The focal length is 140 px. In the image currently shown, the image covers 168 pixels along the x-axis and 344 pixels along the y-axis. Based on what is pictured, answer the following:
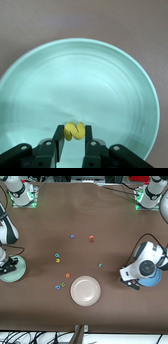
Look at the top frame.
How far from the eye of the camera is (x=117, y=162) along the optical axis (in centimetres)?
10.1

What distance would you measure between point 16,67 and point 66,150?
12.7cm

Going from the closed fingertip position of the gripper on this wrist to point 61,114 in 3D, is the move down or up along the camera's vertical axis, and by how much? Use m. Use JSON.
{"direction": "up", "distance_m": 0.021}

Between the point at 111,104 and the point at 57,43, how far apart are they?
0.103 meters

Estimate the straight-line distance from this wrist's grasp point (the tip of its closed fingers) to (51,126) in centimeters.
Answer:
3.5

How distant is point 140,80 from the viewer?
0.163 m

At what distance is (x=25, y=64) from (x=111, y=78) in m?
0.104

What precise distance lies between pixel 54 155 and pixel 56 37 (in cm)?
12.8

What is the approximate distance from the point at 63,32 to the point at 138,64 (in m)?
0.096

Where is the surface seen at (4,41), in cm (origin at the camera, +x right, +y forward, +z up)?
(-9.4, 16.0, 5.1)

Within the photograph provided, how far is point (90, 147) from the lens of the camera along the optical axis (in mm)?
113

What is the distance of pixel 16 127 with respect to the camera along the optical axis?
0.549 ft

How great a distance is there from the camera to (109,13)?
6.57 inches

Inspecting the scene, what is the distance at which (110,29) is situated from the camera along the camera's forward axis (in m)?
0.170

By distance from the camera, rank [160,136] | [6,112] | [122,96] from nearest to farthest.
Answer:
[6,112] → [122,96] → [160,136]

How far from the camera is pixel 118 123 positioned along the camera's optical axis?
0.185m

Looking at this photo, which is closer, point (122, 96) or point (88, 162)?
point (88, 162)

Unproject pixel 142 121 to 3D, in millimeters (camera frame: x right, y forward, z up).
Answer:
(78, 177, -50)

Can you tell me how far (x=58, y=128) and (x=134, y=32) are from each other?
0.150m

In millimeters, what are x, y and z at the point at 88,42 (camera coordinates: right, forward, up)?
(5, 146, 45)

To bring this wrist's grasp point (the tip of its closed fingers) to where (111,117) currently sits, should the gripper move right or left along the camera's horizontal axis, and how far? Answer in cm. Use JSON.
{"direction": "right", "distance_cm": 4.8}

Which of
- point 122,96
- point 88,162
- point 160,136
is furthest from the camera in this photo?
point 160,136

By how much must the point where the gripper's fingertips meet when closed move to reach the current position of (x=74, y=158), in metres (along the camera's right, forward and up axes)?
(-0.002, 0.026, -0.044)

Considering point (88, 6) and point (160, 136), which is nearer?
point (88, 6)

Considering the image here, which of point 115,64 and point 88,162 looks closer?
point 88,162

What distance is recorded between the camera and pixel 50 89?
0.169 m

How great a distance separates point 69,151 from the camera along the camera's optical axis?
186 millimetres
